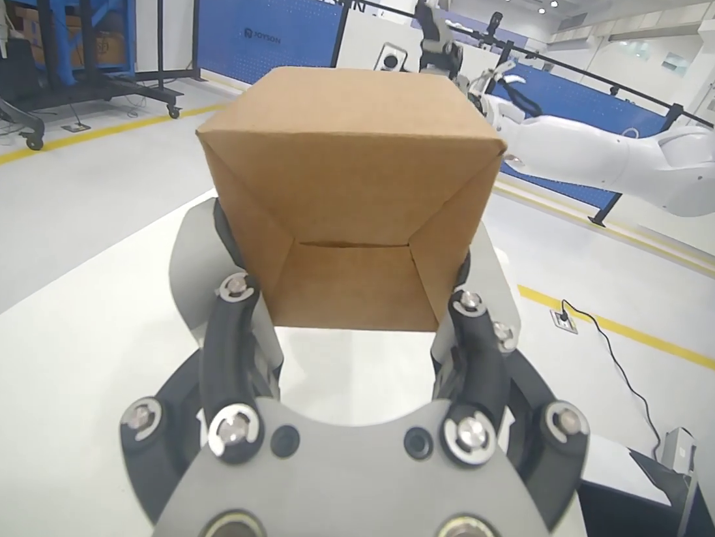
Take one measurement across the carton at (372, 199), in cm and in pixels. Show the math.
Actual size: about 8.2 cm
Edge pixels: (218, 192), (485, 205)
Apparent size = sqrt((485 - 218)^2 + (205 - 192)^2) = 267 px
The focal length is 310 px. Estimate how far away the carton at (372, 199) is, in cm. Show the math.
Depth = focal length * actual size / apparent size = 310 * 8.2 / 267 = 9.5 cm
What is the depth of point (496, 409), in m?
0.067
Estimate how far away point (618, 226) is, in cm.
296.7
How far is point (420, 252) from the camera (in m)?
0.108
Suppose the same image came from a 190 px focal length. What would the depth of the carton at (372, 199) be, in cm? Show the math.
Depth = focal length * actual size / apparent size = 190 * 8.2 / 267 = 5.8 cm
